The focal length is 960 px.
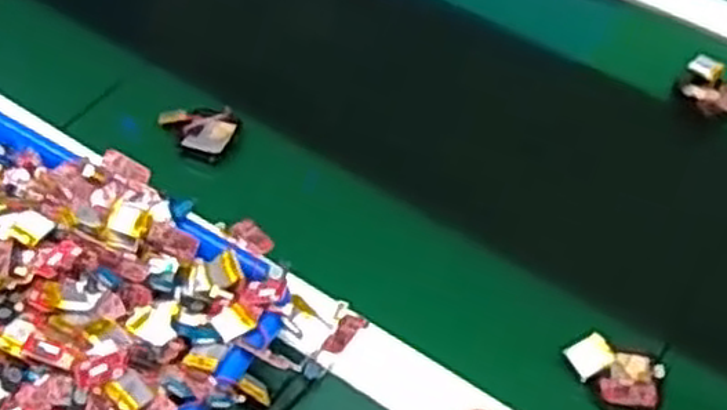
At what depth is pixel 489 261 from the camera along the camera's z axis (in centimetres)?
62.5

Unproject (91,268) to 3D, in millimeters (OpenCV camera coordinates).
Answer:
(-145, 34, 498)

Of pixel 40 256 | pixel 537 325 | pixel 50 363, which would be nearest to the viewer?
pixel 50 363

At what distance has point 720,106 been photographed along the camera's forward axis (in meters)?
0.701

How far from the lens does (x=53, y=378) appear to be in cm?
44.2

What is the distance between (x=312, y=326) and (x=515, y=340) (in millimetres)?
148

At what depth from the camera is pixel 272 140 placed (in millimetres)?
642

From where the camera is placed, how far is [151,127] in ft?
2.127

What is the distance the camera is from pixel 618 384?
1.764 ft

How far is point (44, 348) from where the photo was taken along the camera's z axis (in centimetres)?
44.2

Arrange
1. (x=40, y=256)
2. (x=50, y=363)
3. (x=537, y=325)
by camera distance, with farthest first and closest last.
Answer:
(x=537, y=325), (x=40, y=256), (x=50, y=363)

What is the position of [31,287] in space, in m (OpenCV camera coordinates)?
(-0.174, 0.043, 0.485)

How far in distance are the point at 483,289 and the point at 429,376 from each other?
0.333 feet

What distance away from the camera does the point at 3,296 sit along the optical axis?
476 mm

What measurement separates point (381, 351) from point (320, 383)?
0.042 metres

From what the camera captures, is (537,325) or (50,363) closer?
(50,363)

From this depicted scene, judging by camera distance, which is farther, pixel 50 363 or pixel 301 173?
pixel 301 173

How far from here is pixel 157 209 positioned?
1.772 feet

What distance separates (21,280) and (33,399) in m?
0.075

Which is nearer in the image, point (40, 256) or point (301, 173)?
point (40, 256)

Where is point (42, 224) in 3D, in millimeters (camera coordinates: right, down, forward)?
(-178, 10, 515)

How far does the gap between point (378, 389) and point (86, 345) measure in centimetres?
16.5

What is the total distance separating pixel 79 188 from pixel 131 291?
87 millimetres
